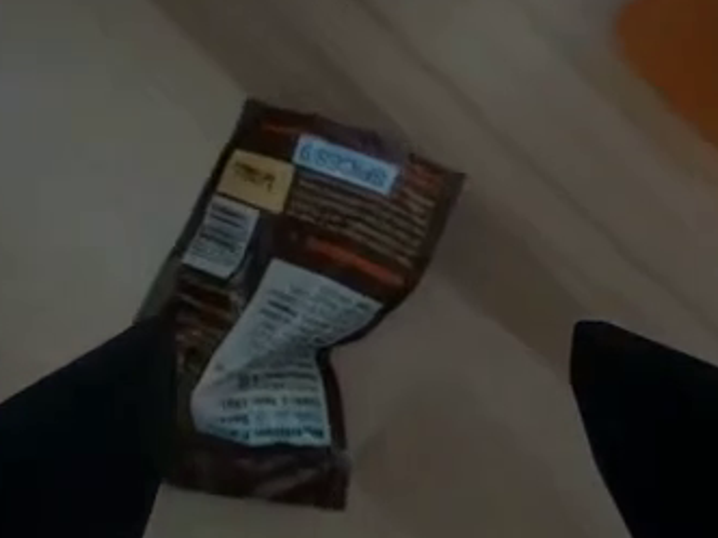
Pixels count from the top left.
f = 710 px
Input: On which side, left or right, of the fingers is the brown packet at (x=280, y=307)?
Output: Left
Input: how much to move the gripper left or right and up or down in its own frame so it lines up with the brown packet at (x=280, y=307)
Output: 2.2 cm left, then 4.0 cm down
